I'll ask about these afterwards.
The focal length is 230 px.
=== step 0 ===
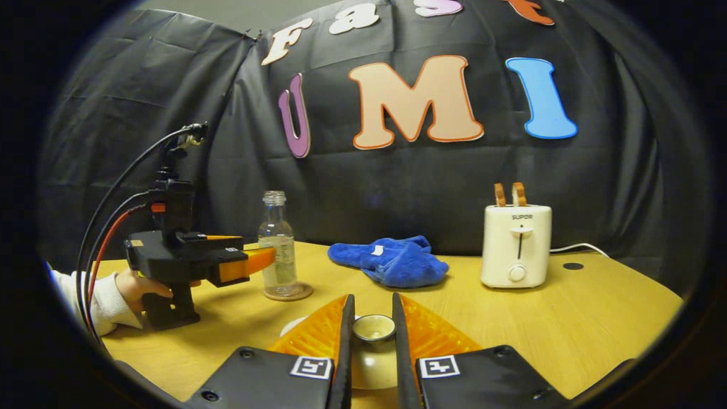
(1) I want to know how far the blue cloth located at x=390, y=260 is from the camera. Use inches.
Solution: 19 in
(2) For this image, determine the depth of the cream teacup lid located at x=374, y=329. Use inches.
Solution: 4 in
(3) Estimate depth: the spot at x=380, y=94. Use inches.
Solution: 26 in
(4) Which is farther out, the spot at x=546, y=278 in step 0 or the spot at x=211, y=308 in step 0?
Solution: the spot at x=546, y=278 in step 0
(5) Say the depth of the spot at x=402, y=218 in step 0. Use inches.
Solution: 28 in
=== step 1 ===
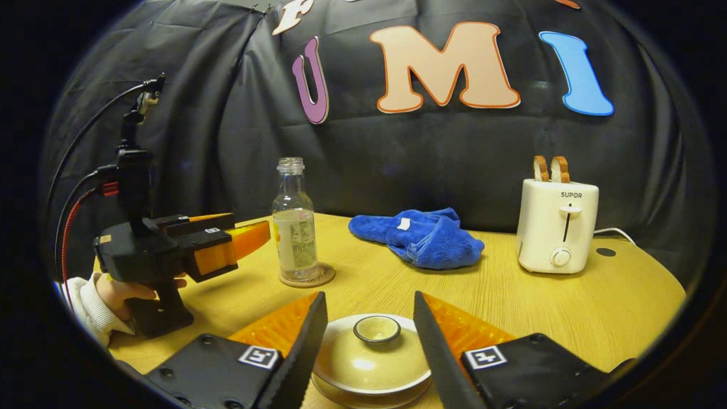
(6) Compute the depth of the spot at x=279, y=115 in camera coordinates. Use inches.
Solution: 31 in
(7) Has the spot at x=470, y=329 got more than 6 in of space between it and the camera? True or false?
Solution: false
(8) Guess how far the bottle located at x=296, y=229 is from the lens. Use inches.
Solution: 11 in
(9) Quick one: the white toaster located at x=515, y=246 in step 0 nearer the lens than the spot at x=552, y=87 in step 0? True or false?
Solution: true
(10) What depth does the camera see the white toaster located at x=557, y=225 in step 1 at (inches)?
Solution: 10 in
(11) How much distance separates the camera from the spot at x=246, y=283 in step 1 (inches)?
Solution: 12 in
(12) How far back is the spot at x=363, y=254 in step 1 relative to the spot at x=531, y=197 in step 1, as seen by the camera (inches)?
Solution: 6 in
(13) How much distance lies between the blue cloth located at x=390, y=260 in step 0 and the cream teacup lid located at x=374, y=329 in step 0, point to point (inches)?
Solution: 15 in
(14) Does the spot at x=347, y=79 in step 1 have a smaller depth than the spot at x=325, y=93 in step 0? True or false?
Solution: true
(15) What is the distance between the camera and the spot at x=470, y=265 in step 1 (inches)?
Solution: 14 in
